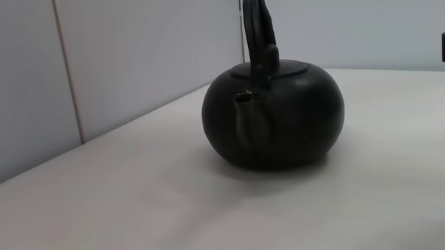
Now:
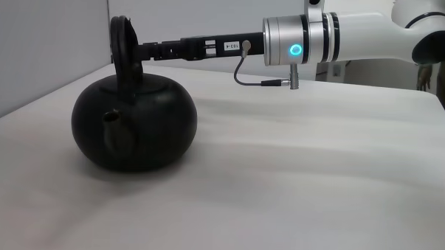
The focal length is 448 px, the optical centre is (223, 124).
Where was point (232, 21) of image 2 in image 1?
[377, 9]
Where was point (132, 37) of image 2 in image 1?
[266, 17]
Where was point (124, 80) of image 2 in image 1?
[258, 61]
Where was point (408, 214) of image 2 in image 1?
out of view
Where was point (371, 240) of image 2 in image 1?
out of view
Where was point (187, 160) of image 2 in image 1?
[333, 159]
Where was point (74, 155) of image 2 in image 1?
[205, 153]
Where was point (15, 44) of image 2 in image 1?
[150, 47]
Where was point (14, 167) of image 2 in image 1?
[146, 165]
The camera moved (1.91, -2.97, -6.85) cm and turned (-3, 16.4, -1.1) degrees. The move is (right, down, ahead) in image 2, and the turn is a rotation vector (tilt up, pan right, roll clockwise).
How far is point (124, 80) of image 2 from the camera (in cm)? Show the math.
In image 1: (258, 61)
Lens distortion: small
Without the rotation = (258, 61) rotated by (3, -16.4, 1.1) degrees = (130, 35)
Disparity in y = 35 − 80 = -45 px
Pixels from centre = 35 − 124 = -89 px
Depth = (focal length × move down − pixels from centre × move ahead) ÷ disparity = (448 × (-2.97) − (-89) × (-6.85)) ÷ (-45) = (-1330.56 − 609.65) ÷ (-45) = -1940.21 ÷ (-45) = 43.1 cm
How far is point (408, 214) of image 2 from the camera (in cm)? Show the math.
In image 1: out of view, so can't triangulate
Depth ≈ 41.2 cm
